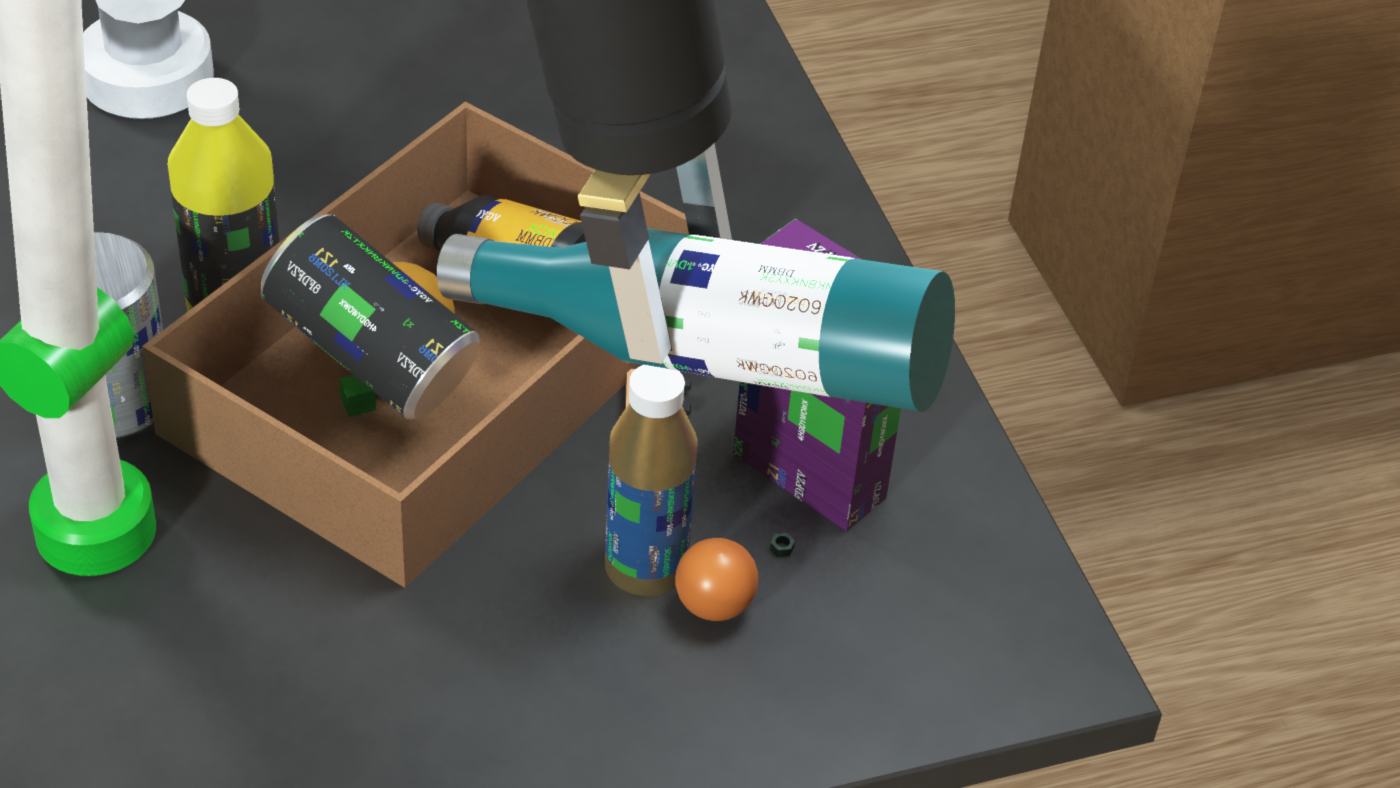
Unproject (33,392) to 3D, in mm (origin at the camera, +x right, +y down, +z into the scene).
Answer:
(-359, -1, 1295)

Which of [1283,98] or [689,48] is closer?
[689,48]

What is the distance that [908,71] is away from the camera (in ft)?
9.284

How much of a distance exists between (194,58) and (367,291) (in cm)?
36.8

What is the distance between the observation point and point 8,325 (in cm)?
153.6

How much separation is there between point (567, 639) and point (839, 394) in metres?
0.411

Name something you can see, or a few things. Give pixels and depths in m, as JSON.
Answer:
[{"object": "can", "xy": [369, 316], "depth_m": 1.398}]

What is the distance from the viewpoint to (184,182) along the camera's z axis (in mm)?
1458

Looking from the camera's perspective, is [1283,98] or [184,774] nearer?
[184,774]

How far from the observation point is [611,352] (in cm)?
105.7

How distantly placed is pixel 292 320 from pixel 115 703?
0.248 meters

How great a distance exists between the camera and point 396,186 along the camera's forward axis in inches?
61.82

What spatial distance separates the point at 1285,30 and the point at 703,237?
1.236 m

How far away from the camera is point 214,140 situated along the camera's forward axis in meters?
1.446

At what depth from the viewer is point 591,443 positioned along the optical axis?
4.892ft

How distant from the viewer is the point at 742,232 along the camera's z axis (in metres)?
1.638

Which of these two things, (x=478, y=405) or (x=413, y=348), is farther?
(x=478, y=405)

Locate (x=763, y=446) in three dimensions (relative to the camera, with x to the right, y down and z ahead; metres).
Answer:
(0.039, 0.032, 1.463)
